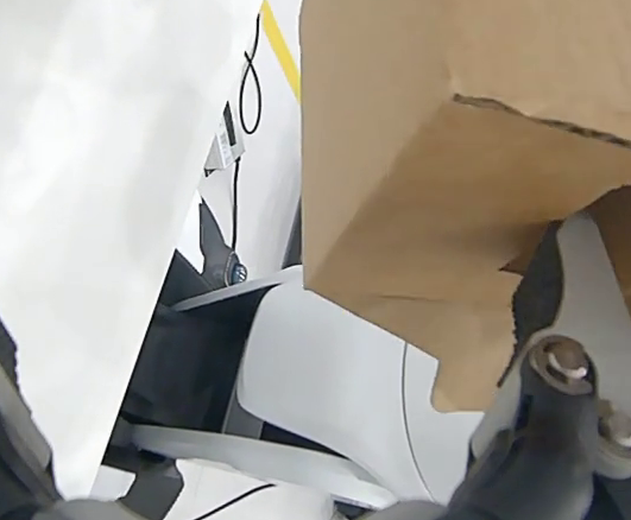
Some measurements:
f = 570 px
**How far apart, point to point, are the point at 605,64 and the point at 11,505?
A: 7.0 centimetres
B: 9.8 centimetres**
B

**Tell me the distance between the point at 530,99 and the point at 572,219.
A: 1.6 centimetres
B: 7.8 centimetres
C: 2.7 centimetres
D: 4.6 centimetres**
D

**How much farther from the camera is the point at 8,71 than the point at 572,219?
A: 15.6 centimetres
B: 98.8 centimetres
C: 28.9 centimetres
D: 53.5 centimetres**
A

**Compute the depth of the point at 605,64 in camera coordinates.
A: 8.2 centimetres
B: 16.6 centimetres
C: 33.5 centimetres**
A

**what depth is the point at 598,488 at
A: 8.7 centimetres
B: 5.6 centimetres**
A

**How far away does the point at 452,203 sit from the point where this was shot?
A: 10.3 centimetres
B: 4.8 centimetres**
A

